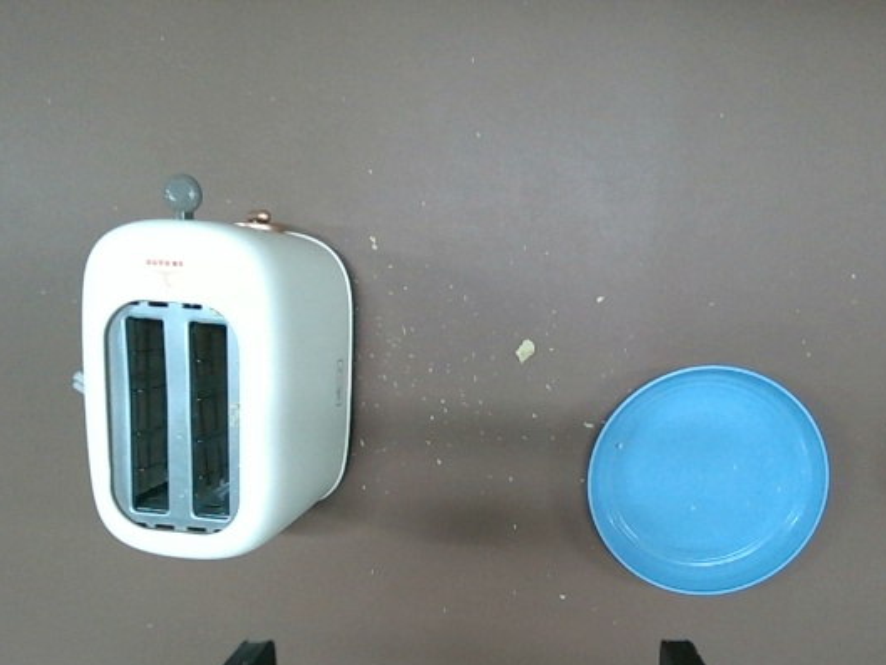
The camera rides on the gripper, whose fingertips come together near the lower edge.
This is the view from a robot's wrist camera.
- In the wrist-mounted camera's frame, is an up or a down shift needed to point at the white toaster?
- up
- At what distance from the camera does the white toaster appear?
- 44.2 centimetres
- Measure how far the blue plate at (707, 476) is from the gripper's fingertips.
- 43.0 centimetres
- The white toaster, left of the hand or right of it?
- left
